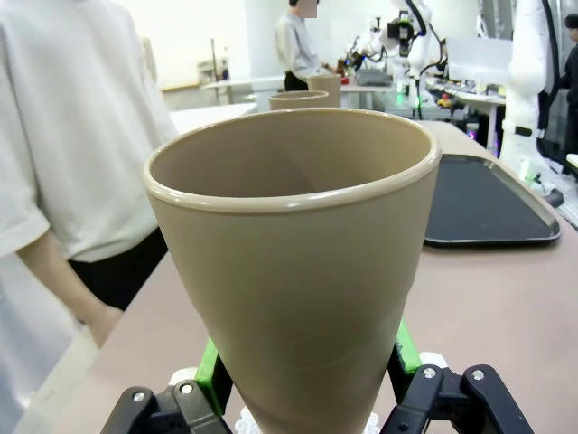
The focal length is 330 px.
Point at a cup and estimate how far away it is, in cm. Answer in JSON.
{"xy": [300, 99], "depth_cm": 40.7}
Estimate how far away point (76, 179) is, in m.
0.41
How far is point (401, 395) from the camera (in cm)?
11.0
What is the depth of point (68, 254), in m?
0.44
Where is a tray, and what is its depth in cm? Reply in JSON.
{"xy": [482, 207], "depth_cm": 44.9}
